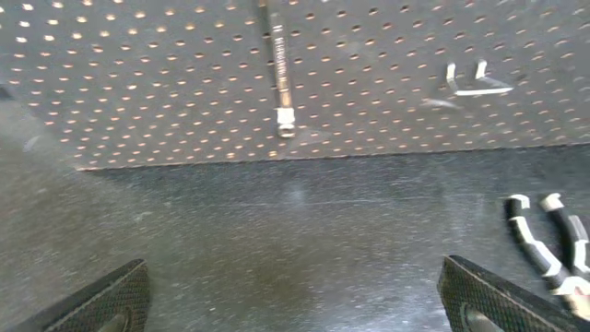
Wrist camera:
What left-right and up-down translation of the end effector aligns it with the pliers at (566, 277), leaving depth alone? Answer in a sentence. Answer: Lining the jaws up with the pliers at (566, 277) requires a translation of 25.5 cm to the right and 14.5 cm down.
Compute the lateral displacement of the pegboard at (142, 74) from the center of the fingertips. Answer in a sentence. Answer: The sideways correction needed to align the end effector with the pegboard at (142, 74) is 15.9 cm to the left.
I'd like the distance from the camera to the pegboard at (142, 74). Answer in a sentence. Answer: Relative to the camera, the pegboard at (142, 74) sits at a depth of 29.2 cm.
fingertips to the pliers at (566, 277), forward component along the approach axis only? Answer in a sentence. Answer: The along-axis distance from the fingertips to the pliers at (566, 277) works out to 15.1 cm.
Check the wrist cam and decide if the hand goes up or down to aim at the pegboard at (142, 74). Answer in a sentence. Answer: Going by the hand-eye camera, the hand must shift toward the pegboard at (142, 74) up.
